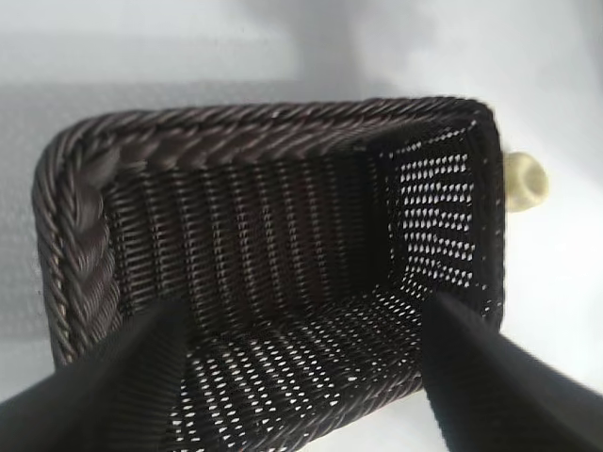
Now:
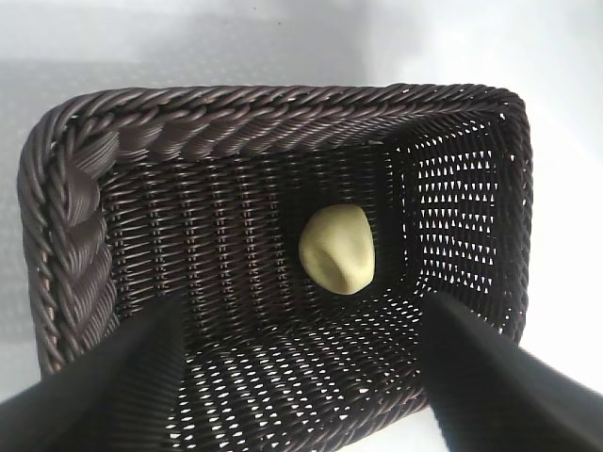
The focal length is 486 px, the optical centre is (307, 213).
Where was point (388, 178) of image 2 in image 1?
[373, 181]
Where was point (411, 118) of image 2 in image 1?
[389, 127]
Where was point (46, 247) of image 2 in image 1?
[58, 251]
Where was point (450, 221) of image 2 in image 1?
[432, 221]
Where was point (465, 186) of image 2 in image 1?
[444, 188]
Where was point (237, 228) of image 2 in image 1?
[232, 231]
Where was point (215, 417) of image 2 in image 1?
[214, 405]
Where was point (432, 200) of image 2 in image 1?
[414, 201]
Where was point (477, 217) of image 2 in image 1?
[455, 216]
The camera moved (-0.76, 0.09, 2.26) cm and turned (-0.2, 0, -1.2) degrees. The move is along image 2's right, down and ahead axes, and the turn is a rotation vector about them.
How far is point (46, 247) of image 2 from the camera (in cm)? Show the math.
Match in image 1: (58, 251)
Lens distortion: small
Without the rotation = (58, 251) rotated by (0.2, 0, 1.2) degrees = (57, 244)
Disparity in x = 57 − 46 = 11 px
Pixels from centre = 57 − 307 = -250 px
Depth = (focal length × move right − pixels from centre × move ahead) / disparity = (486 × (-0.76) − (-250) × 2.26) / 11 = (-369.36 − (-565)) / 11 = 195.64 / 11 = 17.8 cm
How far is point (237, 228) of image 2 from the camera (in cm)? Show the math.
Match in image 1: (232, 231)
Lens distortion: small
Without the rotation = (232, 231) rotated by (0.2, 0, 1.2) degrees = (232, 228)
Disparity in x = 232 − 237 = -5 px, too small to triangulate
Depth by eye ≈ 30.3 cm
